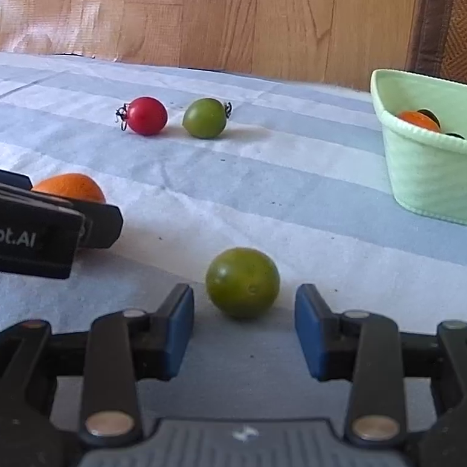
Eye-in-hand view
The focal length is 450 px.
Is the red tomato seen at <143, 115>'s width under 1.6 cm?
No.
How far does the camera sit from the red tomato seen at <143, 115> in cm? A rough figure will do.
31 cm.
The pale green plastic bowl seen at <465, 180> is how far from the orange seen at <86, 186> in cm? A rough figure will do.
19 cm.
